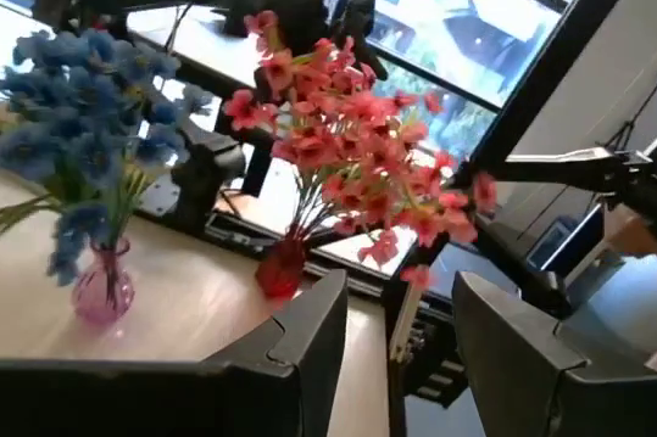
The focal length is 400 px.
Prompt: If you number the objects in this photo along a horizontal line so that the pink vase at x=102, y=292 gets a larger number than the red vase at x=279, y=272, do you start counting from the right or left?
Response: right

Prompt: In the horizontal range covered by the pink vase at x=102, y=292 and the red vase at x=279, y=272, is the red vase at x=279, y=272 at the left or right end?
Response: right

